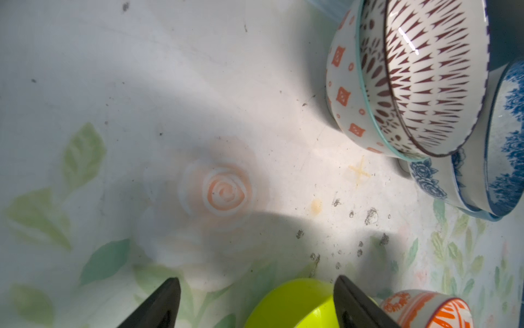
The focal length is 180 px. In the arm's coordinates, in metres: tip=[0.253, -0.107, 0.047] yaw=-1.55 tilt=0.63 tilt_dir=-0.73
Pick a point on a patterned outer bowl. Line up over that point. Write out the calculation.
Patterned outer bowl: pixel (415, 308)
Spot straight below the gripper: (232, 251)
Error right in the image ~ 0.139 m
Error up in the image ~ -0.050 m
Image right, in the arm's axes = (cos(yaw), sin(yaw)) = (cos(-1.55), sin(-1.55)) = (0.021, -1.000)
Image up, in the arm's axes = (-sin(yaw), cos(yaw)) = (1.000, 0.021)
Move = error right * image right + error up * image up = 0.139 * (0.021, -1.000) + (-0.050) * (1.000, 0.021) = (-0.047, -0.140) m
Goal = tip + move = (0.253, -0.107) + (-0.047, -0.140) = (0.206, -0.247) m
Length of the move = sqrt((-0.047)**2 + (-0.140)**2) = 0.148 m
Already lined up (within 0.02 m)? 0.148 >= 0.02, so no
